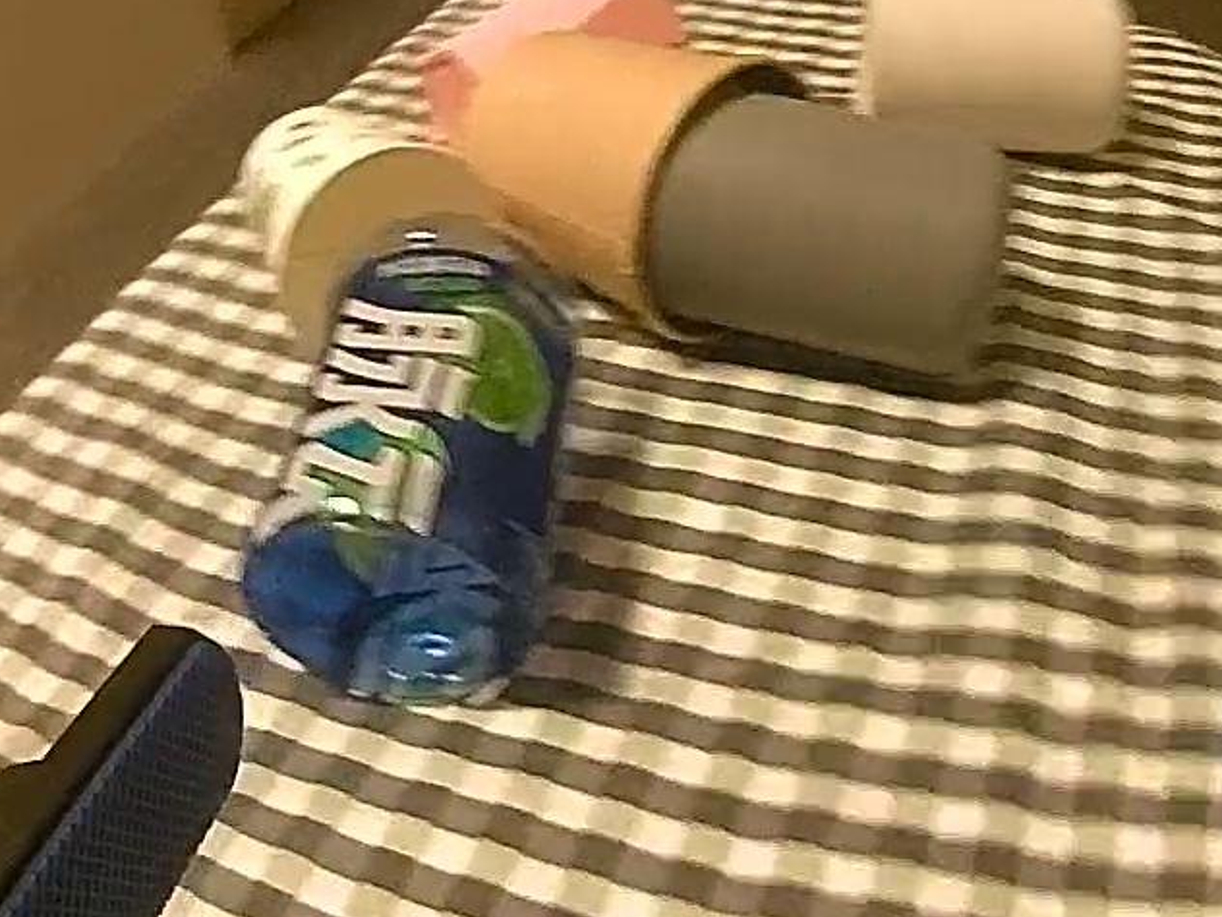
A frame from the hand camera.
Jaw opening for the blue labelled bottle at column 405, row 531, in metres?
Probably around 0.059 m.

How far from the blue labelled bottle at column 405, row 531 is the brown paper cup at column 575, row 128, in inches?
About 6.1 in apart.

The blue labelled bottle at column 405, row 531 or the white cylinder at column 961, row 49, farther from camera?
The white cylinder is the farther one.

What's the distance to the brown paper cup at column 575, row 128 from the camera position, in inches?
Somewhere near 13.6 in.

